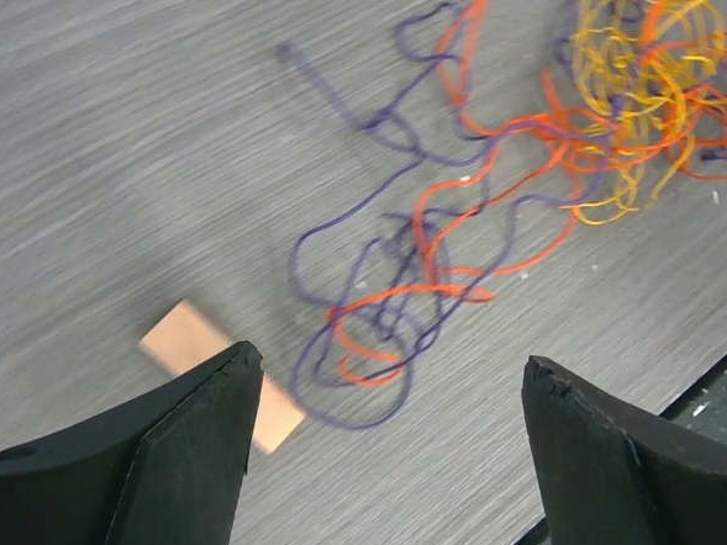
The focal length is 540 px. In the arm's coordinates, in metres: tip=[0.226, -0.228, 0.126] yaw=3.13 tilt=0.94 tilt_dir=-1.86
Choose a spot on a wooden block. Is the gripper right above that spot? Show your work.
Wooden block: at (184, 339)
Spot straight below the gripper: (309, 338)
Gap right in the picture ~ -0.056 m
Gap up in the picture ~ 0.001 m
Picture right, in the arm's axes = (cos(yaw), sin(yaw)) = (cos(3.13), sin(3.13)) = (-1.000, 0.012)
Picture up, in the arm's axes = (-sin(yaw), cos(yaw)) = (-0.012, -1.000)
Move = gap right * picture right + gap up * picture up = -0.056 * (-1.000, 0.012) + 0.001 * (-0.012, -1.000) = (0.056, -0.002) m
New position = tip + move = (0.226, -0.228) + (0.056, -0.002) = (0.282, -0.230) m
Distance to move = sqrt(0.056**2 + (-0.002)**2) = 0.056 m
Lined up (within 0.02 m)? 0.056 >= 0.02, so no
